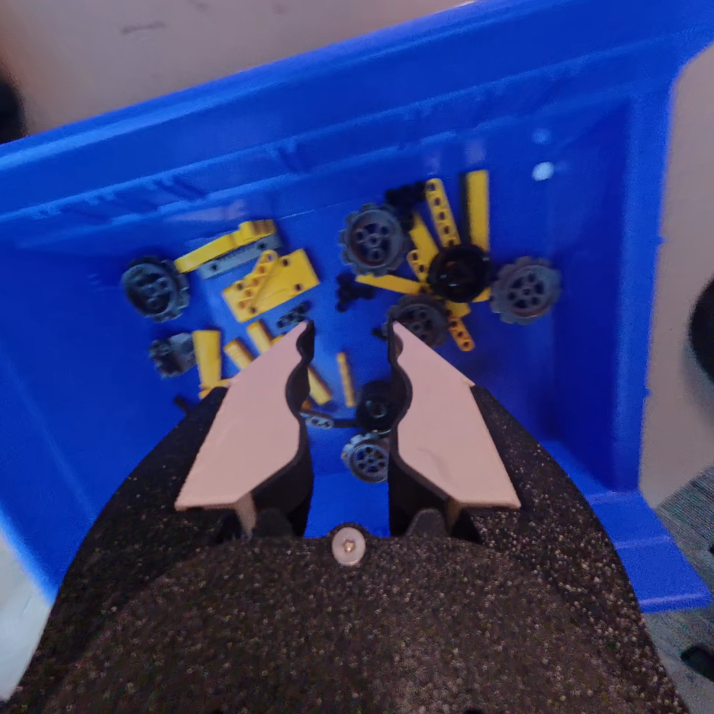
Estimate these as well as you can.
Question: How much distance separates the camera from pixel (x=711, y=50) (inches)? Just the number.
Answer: 6

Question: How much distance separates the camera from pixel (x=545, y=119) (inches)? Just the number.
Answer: 5

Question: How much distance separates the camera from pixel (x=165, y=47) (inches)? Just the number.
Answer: 6

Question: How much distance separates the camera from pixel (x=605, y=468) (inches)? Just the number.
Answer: 7

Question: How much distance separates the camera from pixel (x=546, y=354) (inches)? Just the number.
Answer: 8

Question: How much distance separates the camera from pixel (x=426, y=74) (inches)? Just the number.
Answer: 3

